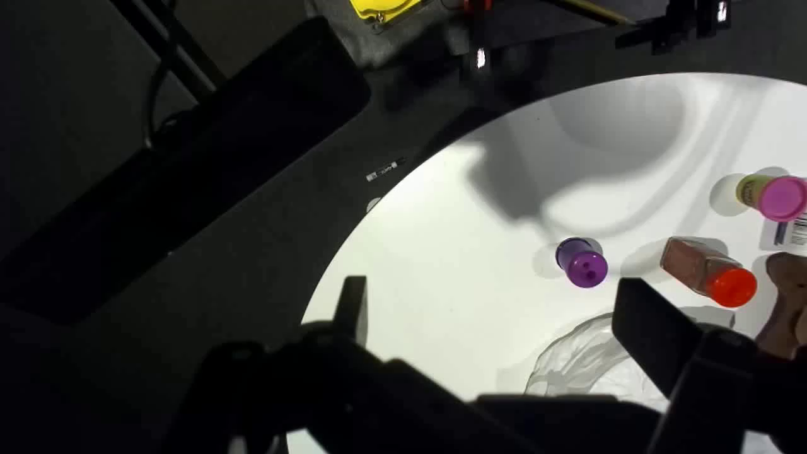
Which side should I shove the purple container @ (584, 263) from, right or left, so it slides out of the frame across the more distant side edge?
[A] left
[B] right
[B]
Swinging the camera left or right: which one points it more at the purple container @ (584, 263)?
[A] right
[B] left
[A]
